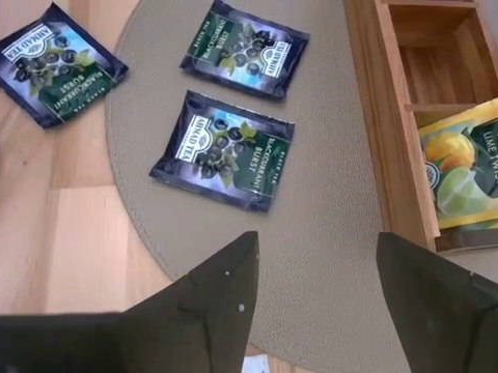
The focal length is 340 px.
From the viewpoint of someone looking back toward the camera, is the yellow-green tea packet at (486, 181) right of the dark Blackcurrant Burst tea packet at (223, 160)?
no
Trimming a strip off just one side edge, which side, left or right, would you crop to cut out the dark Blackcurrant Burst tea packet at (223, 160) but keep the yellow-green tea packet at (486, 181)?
left
